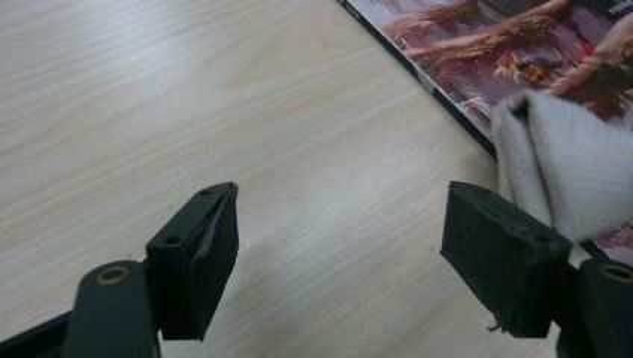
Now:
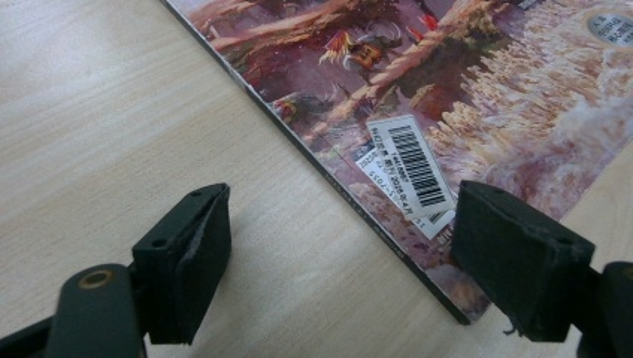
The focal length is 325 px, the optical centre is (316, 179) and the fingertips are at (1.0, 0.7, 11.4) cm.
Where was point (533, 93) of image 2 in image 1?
out of view
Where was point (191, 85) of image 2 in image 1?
[386, 84]
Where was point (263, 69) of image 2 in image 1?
[449, 76]
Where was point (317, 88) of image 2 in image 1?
[496, 95]
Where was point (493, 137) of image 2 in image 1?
out of view
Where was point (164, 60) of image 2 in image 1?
[359, 63]
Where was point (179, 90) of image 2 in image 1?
[372, 88]
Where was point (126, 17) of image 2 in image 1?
[325, 25]
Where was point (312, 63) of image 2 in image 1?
[489, 75]
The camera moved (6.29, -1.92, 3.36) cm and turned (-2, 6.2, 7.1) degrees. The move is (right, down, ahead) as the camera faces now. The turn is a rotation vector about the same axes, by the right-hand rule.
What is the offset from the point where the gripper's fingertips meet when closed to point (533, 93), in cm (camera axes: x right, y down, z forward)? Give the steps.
Match in image 1: out of view, so can't triangulate
Depth ≈ 13.6 cm
Right of the camera = (x − centre x) × depth / focal length = (533 − 316) × 13.6 / 325 = 9.1 cm
Down from the camera = (y − centre y) × depth / focal length = (93 − 179) × 13.6 / 325 = -3.6 cm
Offset = (right, down, depth) − fingertips = (9.1, -3.6, 13.6) − (1.0, 0.7, 11.4) = (8.1, -4.3, 2.2) cm
Between the fingers? no
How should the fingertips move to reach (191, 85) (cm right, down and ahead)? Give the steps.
Match in image 1: (386, 84)
Lens distortion: small
Corrected for the turn = (386, 84) rotated by (2, -6.2, -7.1) degrees = (338, 67)
Shift in x = 338 − 191 = 147 px
Pixels from centre = 338 − 316 = 22 px
Depth = (focal length × move right − pixels from centre × move ahead) / shift = (325 × 6.29 − 22 × 3.36) / 147 = (2044.25 − 73.92) / 147 = 1970.33 / 147 = 13.4 cm
Right of the camera = (x − centre x) × depth / focal length = (191 − 316) × 13.4 / 325 = -5.2 cm
Down from the camera = (y − centre y) × depth / focal length = (85 − 179) × 13.4 / 325 = -3.9 cm
Offset = (right, down, depth) − fingertips = (-5.2, -3.9, 13.4) − (1.0, 0.7, 11.4) = (-6.2, -4.6, 2.0) cm
Between the fingers? no
